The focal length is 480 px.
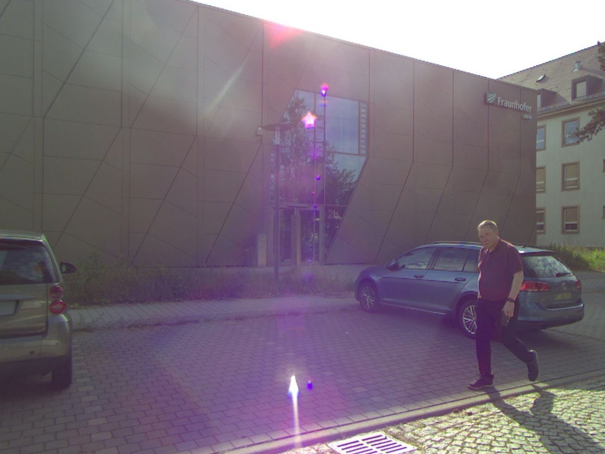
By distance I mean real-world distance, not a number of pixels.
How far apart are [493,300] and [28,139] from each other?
15803 mm

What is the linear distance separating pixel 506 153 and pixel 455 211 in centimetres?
528

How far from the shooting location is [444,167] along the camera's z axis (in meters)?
25.1

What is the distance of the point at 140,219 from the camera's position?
1766 centimetres

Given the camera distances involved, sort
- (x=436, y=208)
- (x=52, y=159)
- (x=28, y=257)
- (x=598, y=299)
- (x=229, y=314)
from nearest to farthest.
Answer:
(x=28, y=257) < (x=229, y=314) < (x=598, y=299) < (x=52, y=159) < (x=436, y=208)

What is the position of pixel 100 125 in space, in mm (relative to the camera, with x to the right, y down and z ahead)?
(-7067, -3414, 17039)

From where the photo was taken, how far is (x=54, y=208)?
53.6 feet

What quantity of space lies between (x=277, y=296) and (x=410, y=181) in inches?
574

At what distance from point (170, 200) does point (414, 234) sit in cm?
1219

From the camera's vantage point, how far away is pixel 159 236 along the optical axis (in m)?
17.9

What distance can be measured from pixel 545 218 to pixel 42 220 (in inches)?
1509

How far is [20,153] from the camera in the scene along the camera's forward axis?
15850 millimetres

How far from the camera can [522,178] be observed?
2827cm

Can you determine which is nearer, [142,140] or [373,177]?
[142,140]

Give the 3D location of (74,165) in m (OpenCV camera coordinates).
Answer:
(-7.81, -2.02, 16.63)

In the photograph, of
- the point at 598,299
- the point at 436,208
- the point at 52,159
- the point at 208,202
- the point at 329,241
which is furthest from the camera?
the point at 436,208

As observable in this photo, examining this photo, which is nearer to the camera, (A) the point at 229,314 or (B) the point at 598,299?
(A) the point at 229,314

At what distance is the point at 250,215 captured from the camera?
1970cm

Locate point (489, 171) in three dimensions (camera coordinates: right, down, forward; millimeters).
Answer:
(10530, -2994, 26889)

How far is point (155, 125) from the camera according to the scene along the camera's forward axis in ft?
59.2

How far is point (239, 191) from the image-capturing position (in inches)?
768

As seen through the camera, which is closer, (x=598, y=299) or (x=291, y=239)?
(x=598, y=299)

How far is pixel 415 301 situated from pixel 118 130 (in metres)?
13.0
